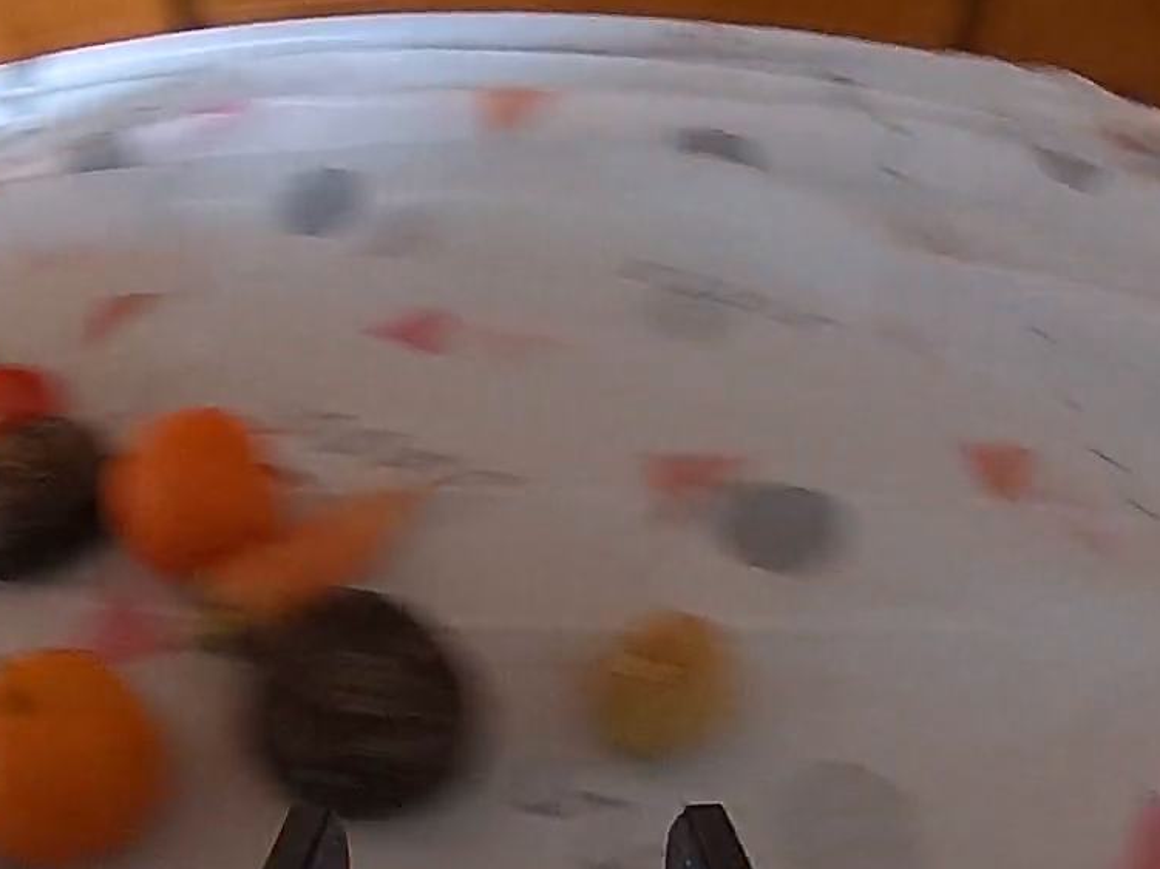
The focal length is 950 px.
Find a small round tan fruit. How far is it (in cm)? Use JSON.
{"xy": [666, 686], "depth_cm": 16.3}
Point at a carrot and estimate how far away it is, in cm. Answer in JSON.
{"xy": [340, 539], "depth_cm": 19.7}
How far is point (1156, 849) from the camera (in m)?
0.150
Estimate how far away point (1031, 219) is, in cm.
27.7
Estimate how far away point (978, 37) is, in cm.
36.0
